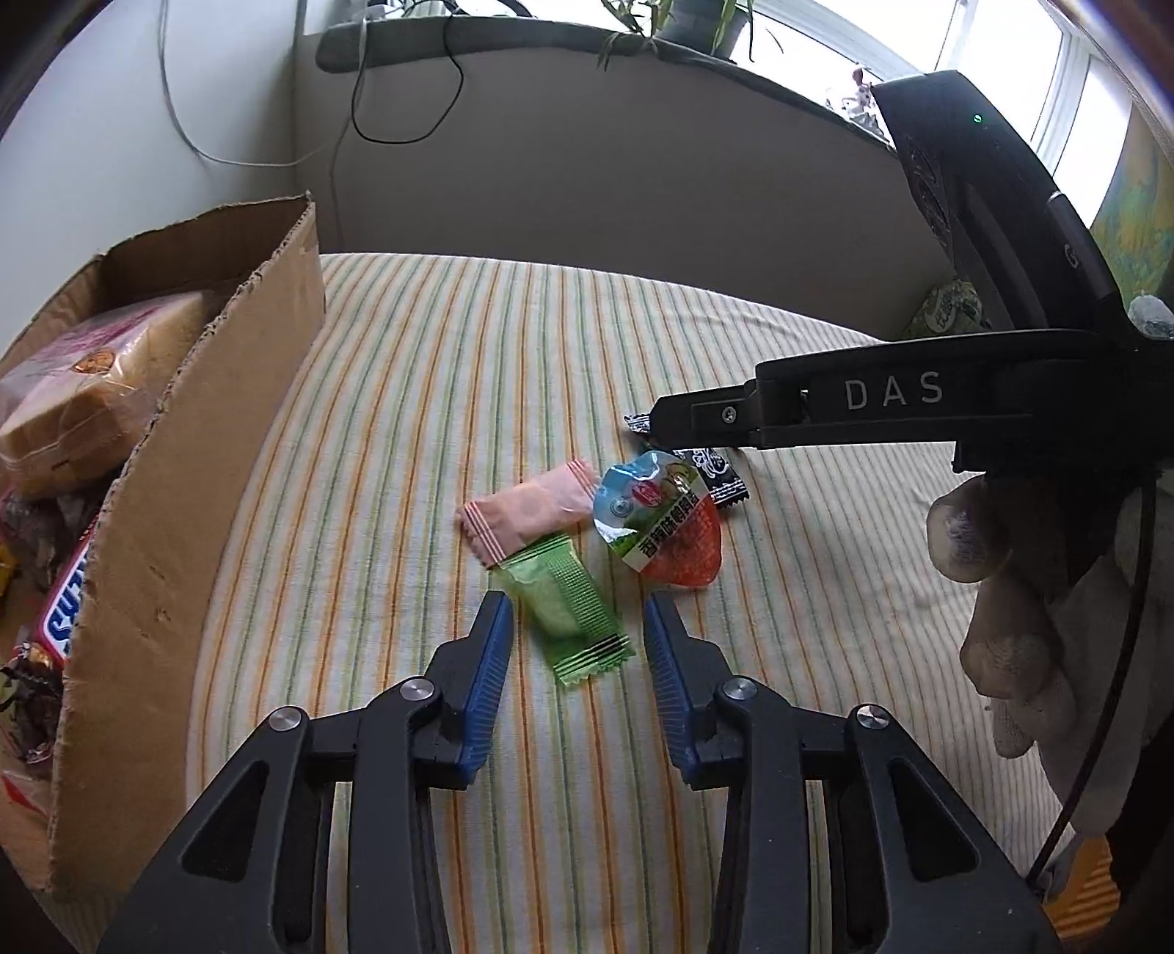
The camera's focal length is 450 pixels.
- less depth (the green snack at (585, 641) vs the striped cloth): green snack
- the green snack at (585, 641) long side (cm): 4
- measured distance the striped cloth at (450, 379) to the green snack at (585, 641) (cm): 12
